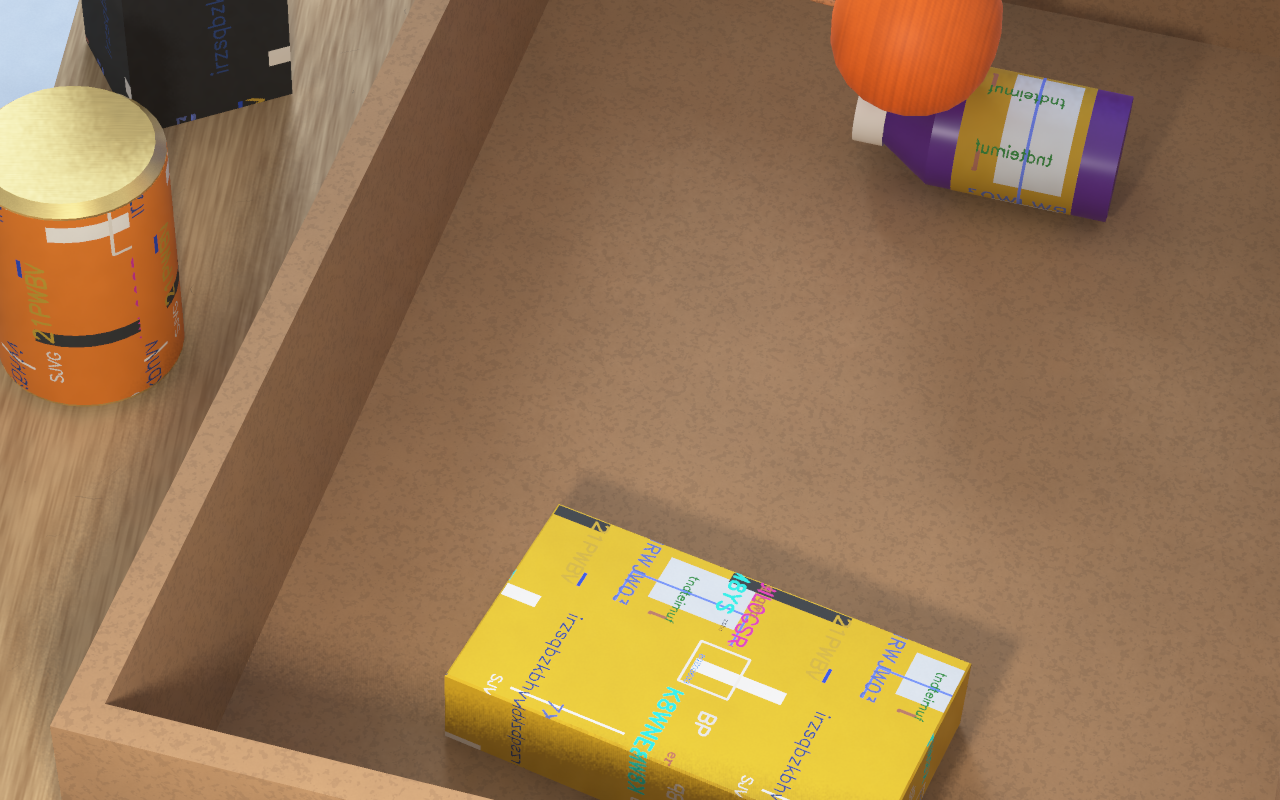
Can you estimate how far the can at (86, 247) is from the box at (693, 681)?
Options: 0.282 m | 0.164 m
0.282 m

If you stretched a string from the bottle at (1014, 142) straight to point (515, 788), how long would it be?
Options: 0.703 m | 0.365 m
0.365 m

What's the distance from my viewpoint to the can at (86, 247)?
Options: 0.713 m | 1.159 m
1.159 m

The bottle at (1014, 142): more than 0.6 m from the lens or not?
Options: Yes | No
Yes

What depth does the camera see the box at (693, 681) at?
Options: 1.779 m | 1.096 m | 0.415 m | 0.675 m
1.096 m

Along the viewing direction, how far away is point (216, 669)?
Options: 1.099 m | 0.531 m
1.099 m

In the actual world, point (1139, 394) is how far from point (927, 471)?
Options: 0.026 m | 0.013 m | 0.051 m | 0.100 m
0.100 m

